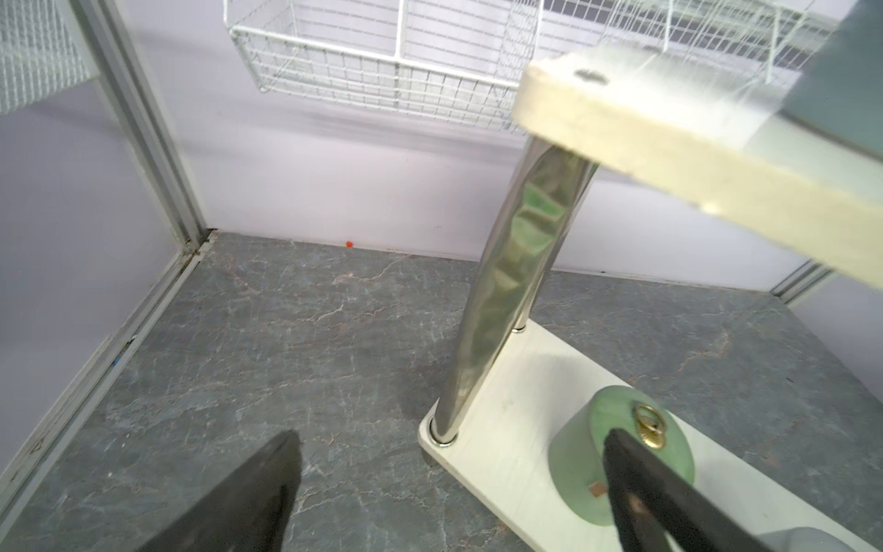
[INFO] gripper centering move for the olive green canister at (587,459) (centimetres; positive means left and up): [-10.9, -13.7]
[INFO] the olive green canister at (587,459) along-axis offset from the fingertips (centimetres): 8.8
